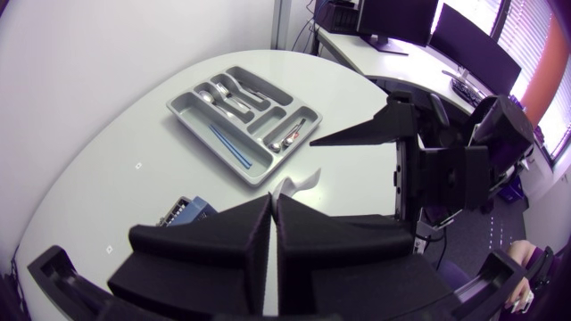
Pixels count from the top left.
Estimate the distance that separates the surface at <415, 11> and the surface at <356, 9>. 40.1 centimeters
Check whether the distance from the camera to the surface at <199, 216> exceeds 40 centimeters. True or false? false
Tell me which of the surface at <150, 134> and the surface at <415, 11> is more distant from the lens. the surface at <415, 11>
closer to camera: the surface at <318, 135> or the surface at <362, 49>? the surface at <318, 135>
